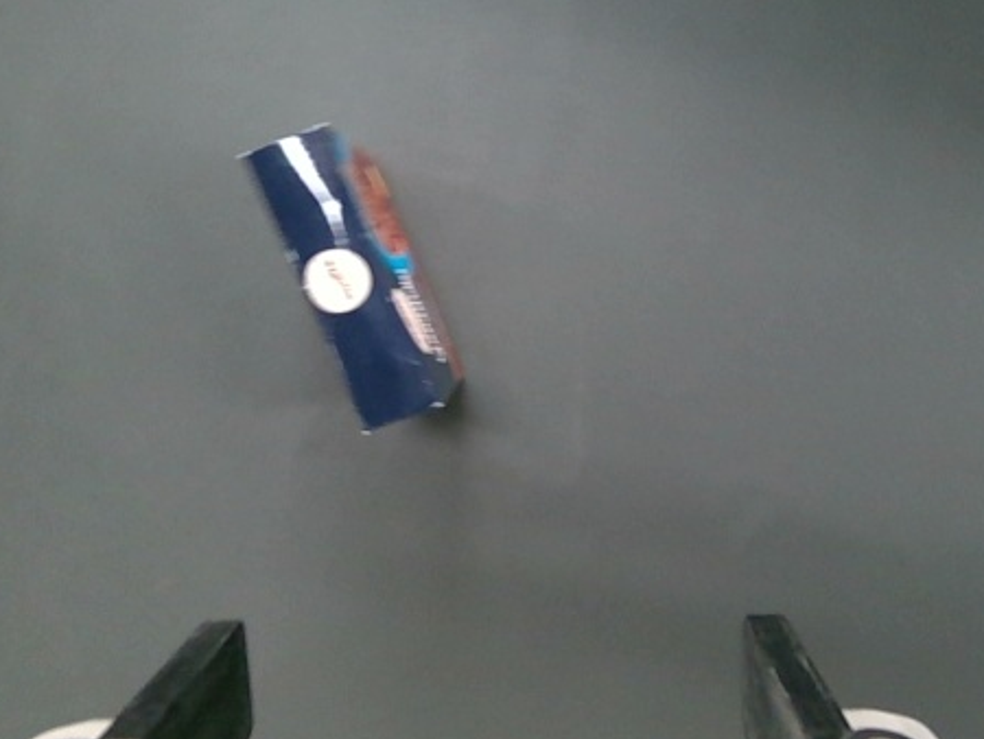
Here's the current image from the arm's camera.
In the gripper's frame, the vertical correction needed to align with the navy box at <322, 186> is 3.4 inches up.
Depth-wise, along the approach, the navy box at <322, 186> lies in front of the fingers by 11.1 inches.
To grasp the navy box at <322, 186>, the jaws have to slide left.
